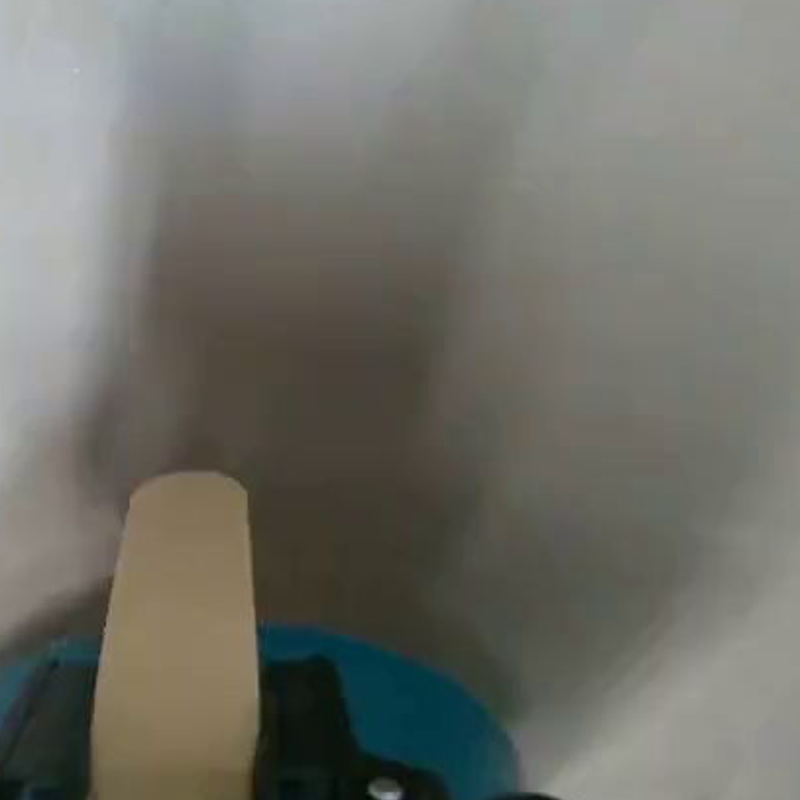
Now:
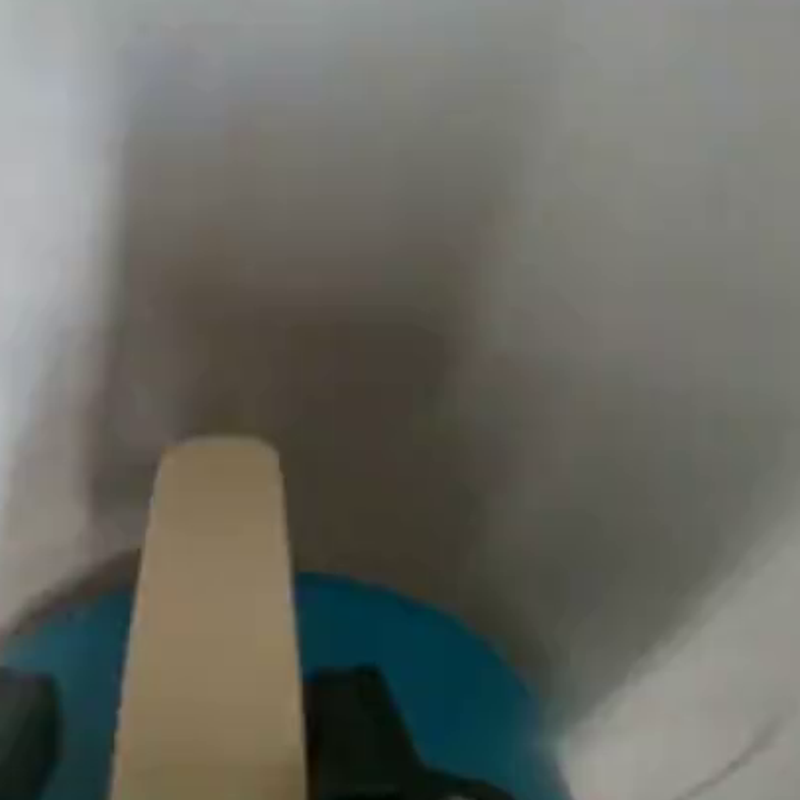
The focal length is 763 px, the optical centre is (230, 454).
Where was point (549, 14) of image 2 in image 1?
[473, 233]
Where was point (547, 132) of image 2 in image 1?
[476, 320]
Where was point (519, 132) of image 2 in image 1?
[453, 320]
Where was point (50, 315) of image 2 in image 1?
[51, 459]
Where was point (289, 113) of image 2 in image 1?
[258, 304]
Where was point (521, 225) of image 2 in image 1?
[458, 390]
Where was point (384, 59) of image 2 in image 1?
[337, 265]
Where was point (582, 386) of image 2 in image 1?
[517, 516]
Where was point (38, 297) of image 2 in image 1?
[41, 445]
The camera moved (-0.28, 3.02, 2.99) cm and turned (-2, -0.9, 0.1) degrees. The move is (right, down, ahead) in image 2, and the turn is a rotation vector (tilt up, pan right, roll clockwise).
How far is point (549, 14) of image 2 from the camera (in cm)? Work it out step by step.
Same point in image 1: (473, 233)
Lens distortion: small
Corrected for the turn = (473, 233) rotated by (2, 0.9, -0.1) degrees = (489, 202)
Parallax in y = 202 - 14 = 188 px
Pixels from centre = 202 - 454 = -252 px
Depth = (focal length * move down - pixels from centre * move ahead) / parallax = (763 * 3.02 - (-252) * 2.99) / 188 = (2304.26 - (-753.48)) / 188 = 3057.74 / 188 = 16.3 cm
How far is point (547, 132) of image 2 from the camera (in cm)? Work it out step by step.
Same point in image 1: (476, 320)
Lens distortion: small
Corrected for the turn = (476, 320) rotated by (2, 0.9, -0.1) degrees = (491, 291)
Parallax in y = 291 - 132 = 159 px
Pixels from centre = 291 - 454 = -163 px
Depth = (focal length * move down - pixels from centre * move ahead) / parallax = (763 * 3.02 - (-163) * 2.99) / 159 = (2304.26 - (-487.37)) / 159 = 2791.63 / 159 = 17.6 cm
